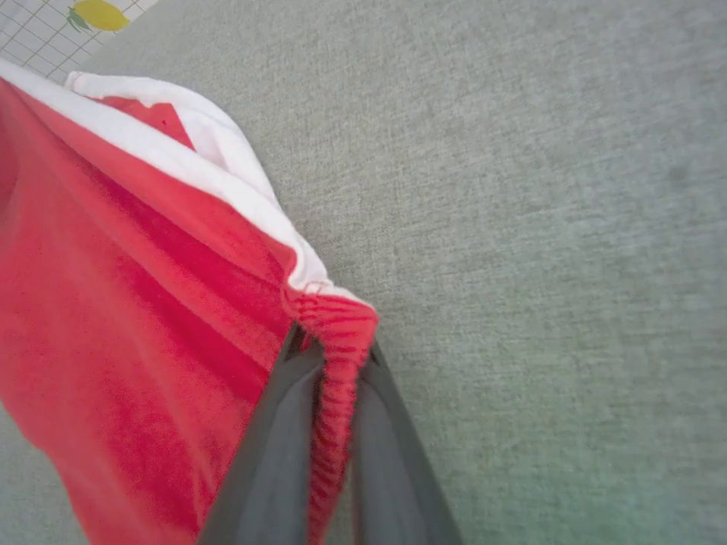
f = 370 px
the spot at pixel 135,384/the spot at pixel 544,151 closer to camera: The spot at pixel 544,151
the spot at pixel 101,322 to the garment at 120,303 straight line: 1.9 cm
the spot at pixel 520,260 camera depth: 10.1 cm
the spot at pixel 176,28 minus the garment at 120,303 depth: 7.1 cm
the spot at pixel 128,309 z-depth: 14.3 cm
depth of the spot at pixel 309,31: 15.7 cm
